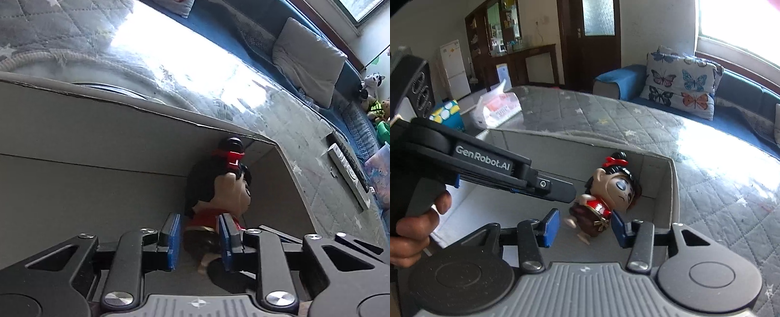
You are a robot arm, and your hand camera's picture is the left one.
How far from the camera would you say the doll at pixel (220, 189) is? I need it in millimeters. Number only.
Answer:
192
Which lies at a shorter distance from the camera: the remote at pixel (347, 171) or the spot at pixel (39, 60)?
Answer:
spot at pixel (39, 60)
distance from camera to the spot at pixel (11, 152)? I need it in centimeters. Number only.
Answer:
15.3
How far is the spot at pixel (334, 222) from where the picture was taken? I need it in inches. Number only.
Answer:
15.0
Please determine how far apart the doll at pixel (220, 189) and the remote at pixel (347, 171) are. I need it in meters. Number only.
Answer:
0.420
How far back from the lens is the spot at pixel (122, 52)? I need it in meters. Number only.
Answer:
0.291
